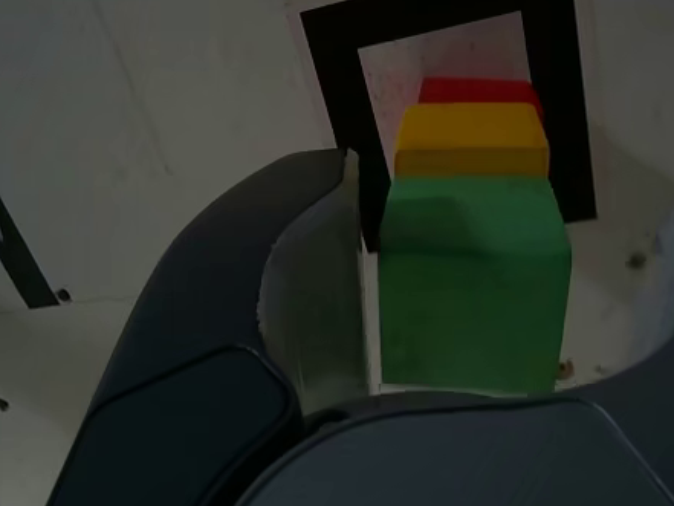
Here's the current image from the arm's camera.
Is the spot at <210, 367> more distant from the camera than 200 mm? No.
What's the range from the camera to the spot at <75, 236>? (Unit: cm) 29 cm.
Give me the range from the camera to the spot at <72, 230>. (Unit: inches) 11 in.
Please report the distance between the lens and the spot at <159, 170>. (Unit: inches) 10 in.
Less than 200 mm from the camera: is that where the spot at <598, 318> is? No.
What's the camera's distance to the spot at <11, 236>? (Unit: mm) 300 mm.
